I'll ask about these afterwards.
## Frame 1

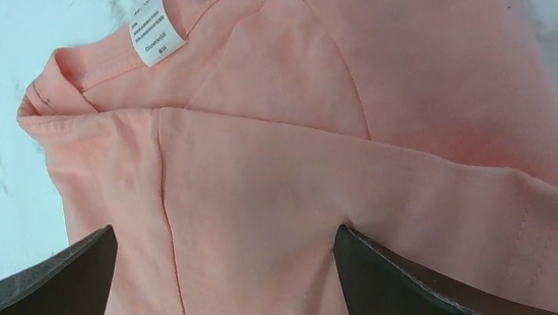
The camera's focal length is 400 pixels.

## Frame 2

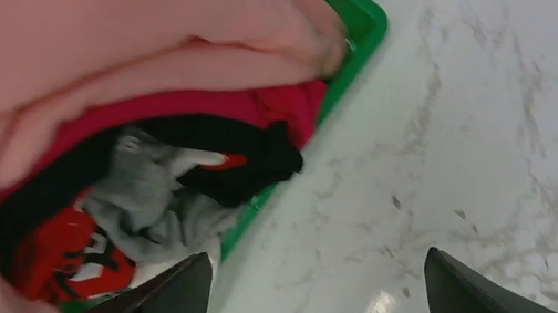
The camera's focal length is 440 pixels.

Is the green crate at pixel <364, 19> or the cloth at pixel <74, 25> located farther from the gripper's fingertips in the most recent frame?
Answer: green crate
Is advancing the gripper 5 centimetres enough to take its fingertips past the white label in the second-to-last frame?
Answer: no
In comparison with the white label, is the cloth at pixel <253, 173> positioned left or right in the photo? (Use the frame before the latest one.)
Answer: right
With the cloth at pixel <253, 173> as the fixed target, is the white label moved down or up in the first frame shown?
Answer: down
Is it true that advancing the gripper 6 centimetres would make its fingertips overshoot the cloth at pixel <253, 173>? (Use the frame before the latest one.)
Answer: yes
